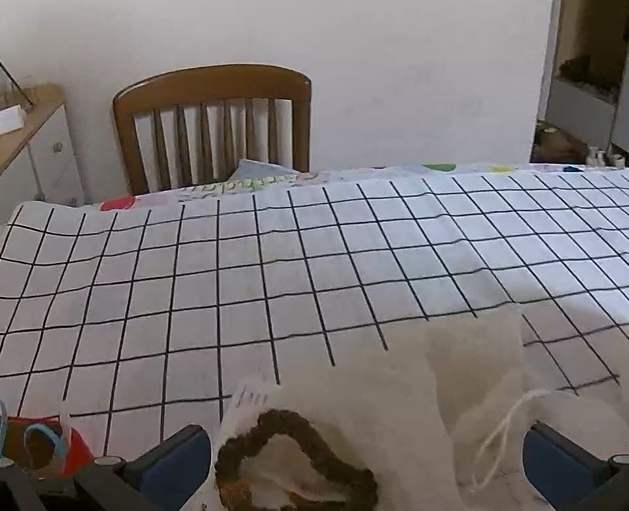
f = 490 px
Question: how far behind point (188, 225), depth-wise, is point (353, 63)?
Answer: ~27.2 inches

Question: how far behind point (484, 366), depth-wise, is point (499, 23)?
Answer: ~35.4 inches

Question: how far behind point (463, 240), depth-wise, is point (451, 180)?
Answer: ~4.3 inches

Question: How far into the scene is point (137, 273), counting from the camera?
Answer: ~16.9 inches

